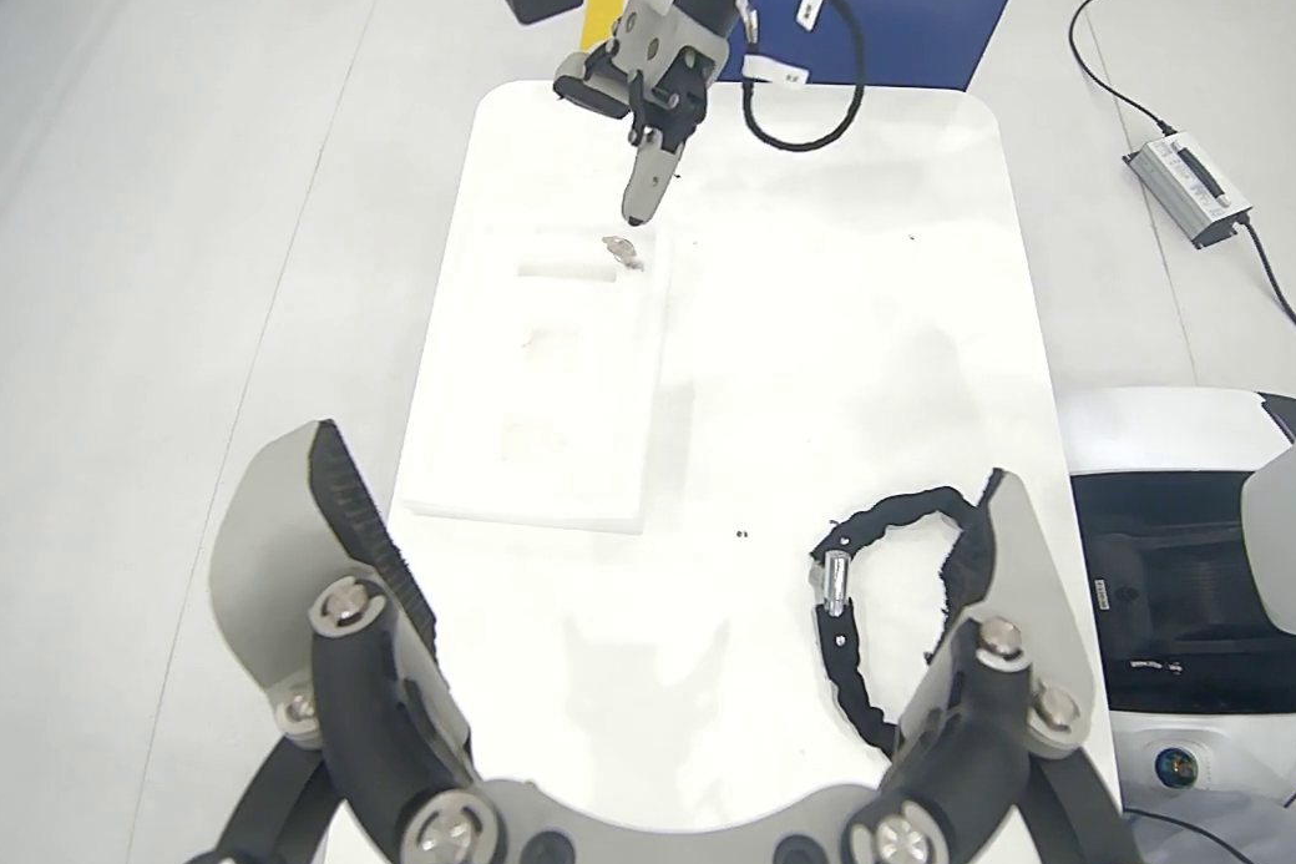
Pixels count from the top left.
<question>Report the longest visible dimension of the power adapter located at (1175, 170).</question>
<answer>approximately 0.28 metres</answer>
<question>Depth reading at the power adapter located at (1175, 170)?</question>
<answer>approximately 1.33 metres</answer>
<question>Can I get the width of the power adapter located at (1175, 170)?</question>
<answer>approximately 0.15 metres</answer>
